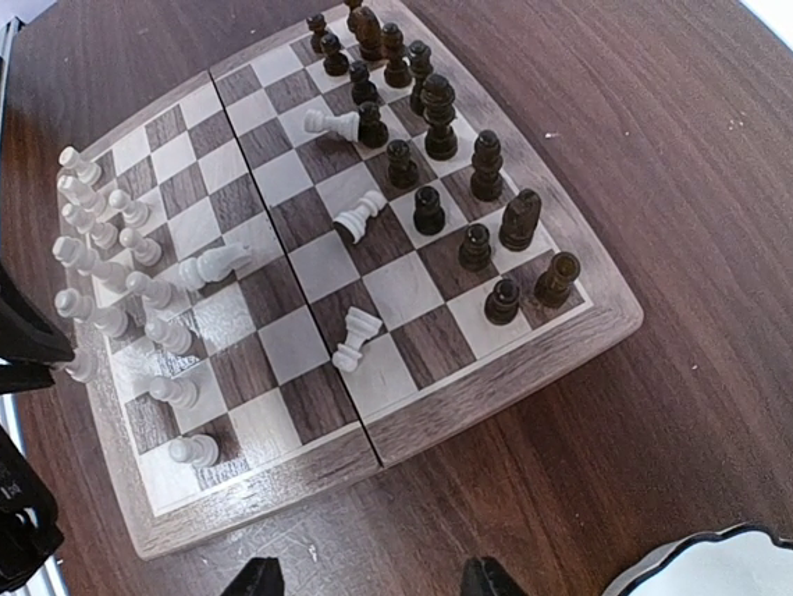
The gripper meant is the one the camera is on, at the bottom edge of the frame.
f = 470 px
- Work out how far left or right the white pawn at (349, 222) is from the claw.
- left: 0.9 centimetres
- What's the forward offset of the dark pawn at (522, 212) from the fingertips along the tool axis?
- about 12.6 centimetres
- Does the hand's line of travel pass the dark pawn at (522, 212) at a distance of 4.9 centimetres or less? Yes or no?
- no
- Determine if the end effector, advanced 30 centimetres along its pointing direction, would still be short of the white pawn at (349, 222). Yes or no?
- no
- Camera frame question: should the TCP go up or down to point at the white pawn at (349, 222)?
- up
